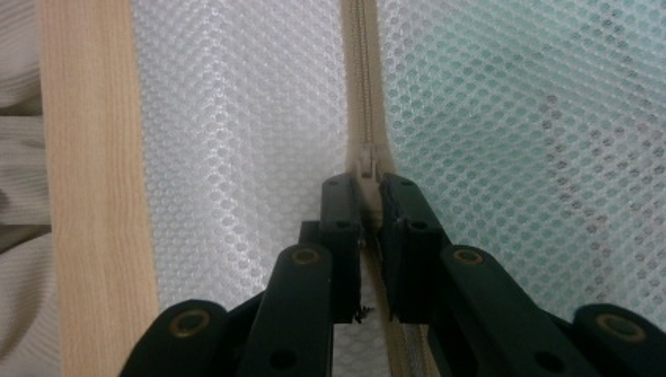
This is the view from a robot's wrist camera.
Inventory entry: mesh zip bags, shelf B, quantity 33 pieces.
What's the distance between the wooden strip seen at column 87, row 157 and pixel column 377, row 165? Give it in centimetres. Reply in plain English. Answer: The distance of the wooden strip seen at column 87, row 157 from pixel column 377, row 165 is about 12.0 cm.
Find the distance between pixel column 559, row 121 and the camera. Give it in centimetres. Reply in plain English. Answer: Measured from the camera, pixel column 559, row 121 is 11.9 cm away.
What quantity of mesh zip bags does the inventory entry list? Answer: The entry lists 33 pieces.
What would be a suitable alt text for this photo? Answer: A black robotic gripper reaches for the zipper on a pale mesh bag lying on a light wood-grain surface.
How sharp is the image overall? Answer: Slightly soft and grainy
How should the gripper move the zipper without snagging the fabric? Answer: Hold the pull and slide gently along the track
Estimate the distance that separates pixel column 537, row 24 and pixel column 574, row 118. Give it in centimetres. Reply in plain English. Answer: A straight line from pixel column 537, row 24 to pixel column 574, row 118 would be 3.5 cm long.
